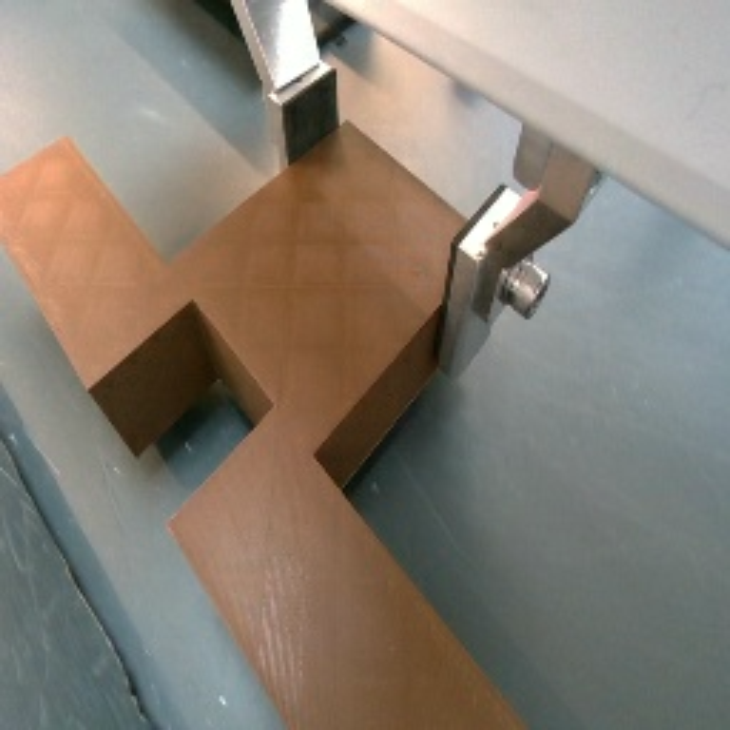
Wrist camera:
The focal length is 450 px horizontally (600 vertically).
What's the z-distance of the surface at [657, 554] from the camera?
~13.3 centimeters
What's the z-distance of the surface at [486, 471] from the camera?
~14.3 centimeters
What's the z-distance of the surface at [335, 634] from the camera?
~8.9 centimeters
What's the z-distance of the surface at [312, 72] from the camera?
~14.9 centimeters
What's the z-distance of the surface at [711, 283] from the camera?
~17.6 centimeters
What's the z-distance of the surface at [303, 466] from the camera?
~10.5 centimeters
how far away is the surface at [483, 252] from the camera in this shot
~10.9 centimeters
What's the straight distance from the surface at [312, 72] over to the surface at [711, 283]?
~16.6 centimeters
